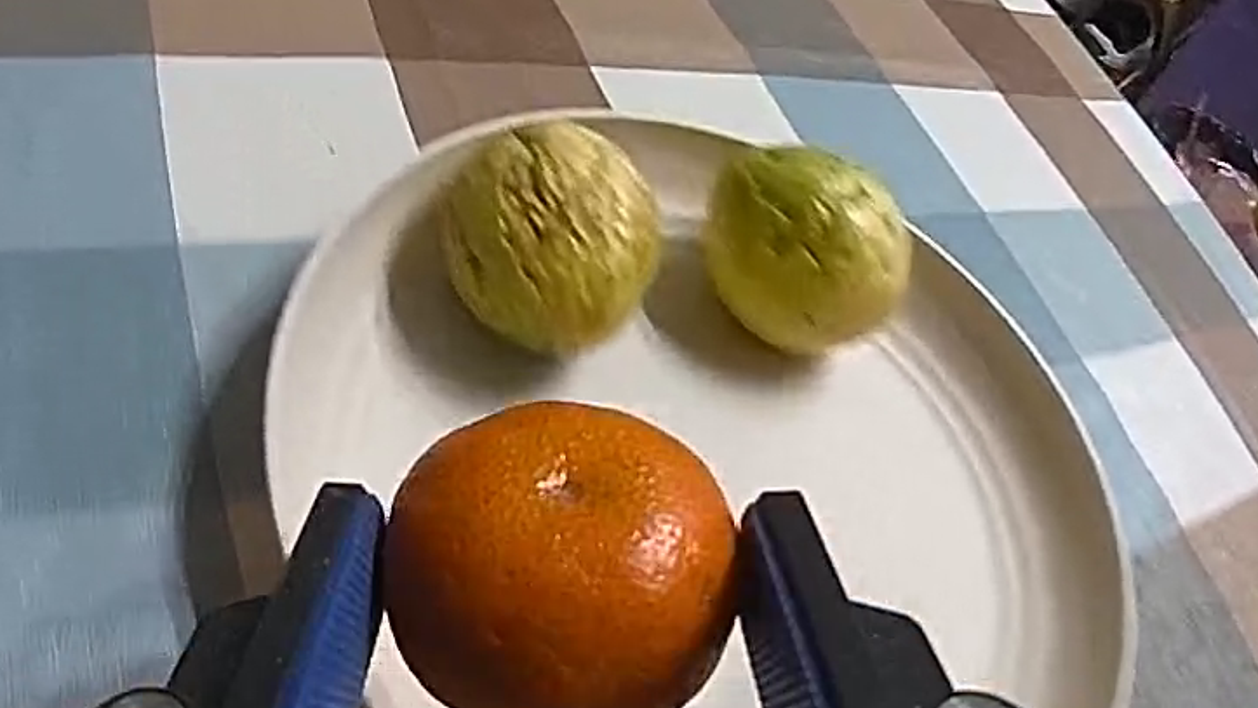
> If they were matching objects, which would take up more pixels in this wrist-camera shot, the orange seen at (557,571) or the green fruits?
the orange
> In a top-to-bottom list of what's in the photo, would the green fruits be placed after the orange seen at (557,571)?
no
